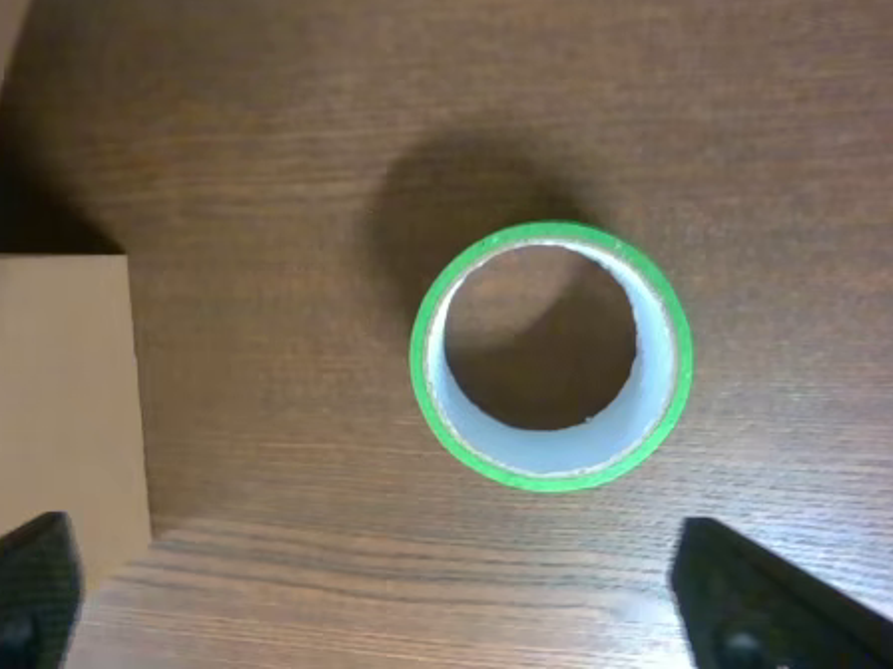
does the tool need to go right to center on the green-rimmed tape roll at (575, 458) Yes
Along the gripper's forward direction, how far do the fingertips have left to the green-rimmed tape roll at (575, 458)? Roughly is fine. Roughly 11 cm
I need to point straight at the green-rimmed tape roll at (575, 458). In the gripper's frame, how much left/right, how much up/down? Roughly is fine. 7 cm to the right; 7 cm down
